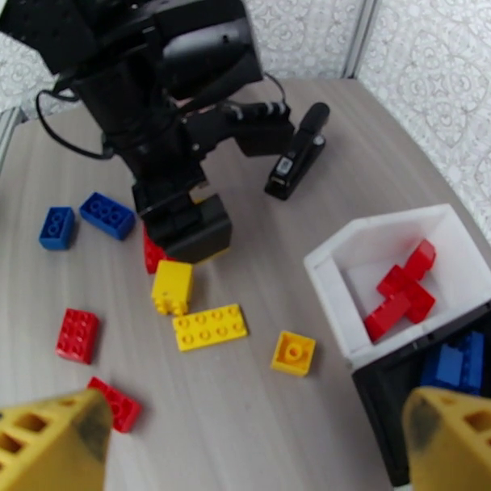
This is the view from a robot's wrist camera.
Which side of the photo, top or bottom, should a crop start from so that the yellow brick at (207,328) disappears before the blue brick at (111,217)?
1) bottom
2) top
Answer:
1) bottom
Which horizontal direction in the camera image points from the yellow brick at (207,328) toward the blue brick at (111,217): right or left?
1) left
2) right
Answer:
1) left
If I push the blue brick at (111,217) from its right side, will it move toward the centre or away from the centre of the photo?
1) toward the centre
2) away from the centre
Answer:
2) away from the centre
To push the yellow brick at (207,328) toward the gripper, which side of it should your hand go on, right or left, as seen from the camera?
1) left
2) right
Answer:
1) left
